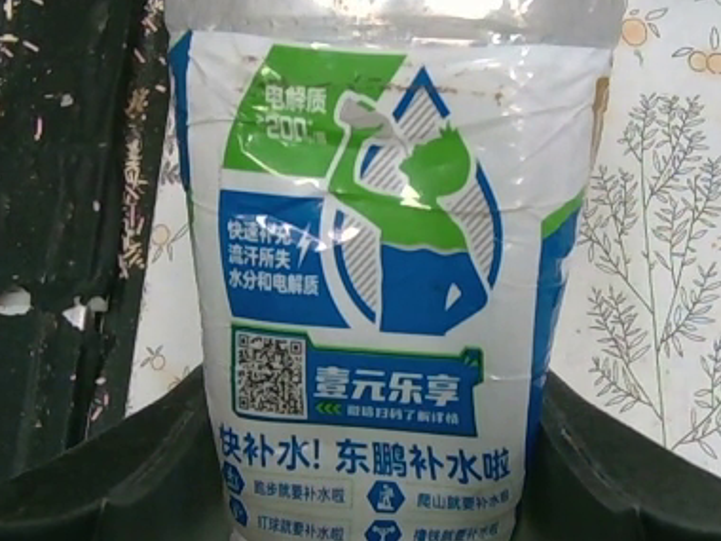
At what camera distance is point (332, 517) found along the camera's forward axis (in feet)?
0.322

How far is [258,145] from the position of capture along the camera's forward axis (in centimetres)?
8.8

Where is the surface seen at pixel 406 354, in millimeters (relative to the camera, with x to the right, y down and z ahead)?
(6, 10, 92)

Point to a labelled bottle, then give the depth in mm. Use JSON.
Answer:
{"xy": [384, 274], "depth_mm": 90}

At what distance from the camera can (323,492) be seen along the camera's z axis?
97 mm

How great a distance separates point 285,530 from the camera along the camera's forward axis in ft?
0.328

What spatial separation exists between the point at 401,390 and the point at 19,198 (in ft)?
0.915

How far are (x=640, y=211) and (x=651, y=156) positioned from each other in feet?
0.079

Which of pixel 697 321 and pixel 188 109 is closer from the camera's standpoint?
pixel 188 109

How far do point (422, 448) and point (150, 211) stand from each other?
25.8 cm

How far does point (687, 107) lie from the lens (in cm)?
30.1

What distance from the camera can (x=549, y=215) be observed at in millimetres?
89

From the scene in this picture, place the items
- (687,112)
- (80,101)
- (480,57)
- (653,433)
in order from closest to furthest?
(480,57) < (653,433) < (687,112) < (80,101)

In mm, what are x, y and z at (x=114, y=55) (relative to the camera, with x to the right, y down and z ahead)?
(-111, -97, 338)

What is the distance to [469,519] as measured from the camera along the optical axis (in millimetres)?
98

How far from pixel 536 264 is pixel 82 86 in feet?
0.969

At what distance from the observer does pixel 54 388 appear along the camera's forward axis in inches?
11.97

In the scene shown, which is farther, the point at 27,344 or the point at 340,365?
the point at 27,344
